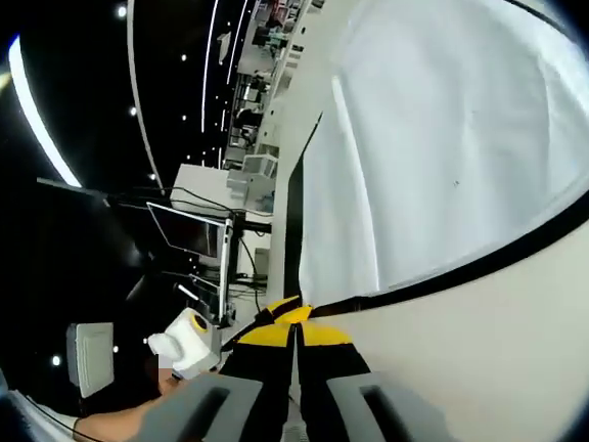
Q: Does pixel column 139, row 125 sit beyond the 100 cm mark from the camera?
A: yes
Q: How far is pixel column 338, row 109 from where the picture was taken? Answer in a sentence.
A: Pixel column 338, row 109 is at a depth of 24.0 cm.
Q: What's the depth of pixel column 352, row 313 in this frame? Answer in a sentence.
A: Pixel column 352, row 313 appears at a camera distance of 17.1 cm.
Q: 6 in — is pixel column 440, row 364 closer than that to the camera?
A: yes
